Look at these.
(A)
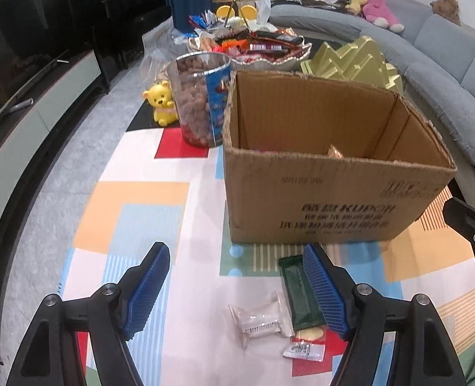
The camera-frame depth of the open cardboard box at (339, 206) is 18.7 centimetres.
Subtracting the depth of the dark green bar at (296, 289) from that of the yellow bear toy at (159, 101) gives 14.8 centimetres.
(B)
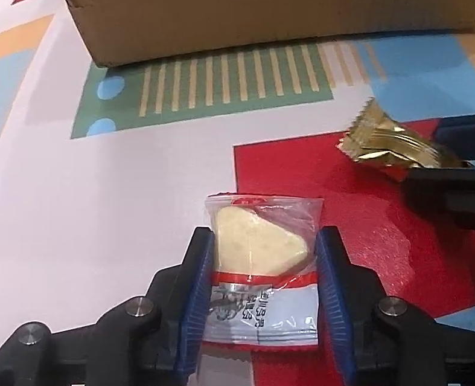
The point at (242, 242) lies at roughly 12.3 centimetres from the camera.
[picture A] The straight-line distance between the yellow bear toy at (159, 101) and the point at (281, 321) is 40.1 centimetres.
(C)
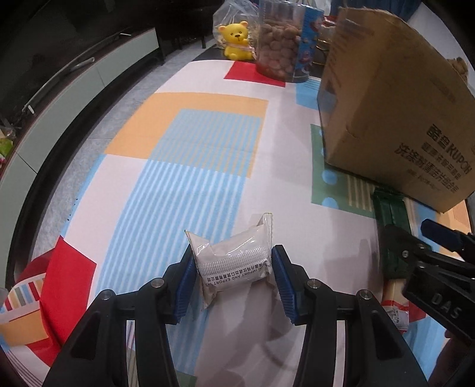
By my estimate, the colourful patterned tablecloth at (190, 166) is 16.2 centimetres from the camera.
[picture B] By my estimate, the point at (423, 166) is 12.6 centimetres from the camera.
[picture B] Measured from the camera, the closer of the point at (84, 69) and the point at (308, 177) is the point at (308, 177).
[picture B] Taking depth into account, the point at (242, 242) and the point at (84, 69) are 15.6 centimetres apart.
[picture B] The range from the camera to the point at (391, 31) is 18.0 centimetres.
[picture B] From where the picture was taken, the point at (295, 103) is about 16.8 centimetres away.
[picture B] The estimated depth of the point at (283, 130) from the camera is 16.2 centimetres.
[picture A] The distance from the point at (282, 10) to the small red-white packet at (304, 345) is 201.2 centimetres.
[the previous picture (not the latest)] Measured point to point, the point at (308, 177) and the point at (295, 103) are 4.0 centimetres apart.
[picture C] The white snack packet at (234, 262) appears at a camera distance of 9.4 centimetres.
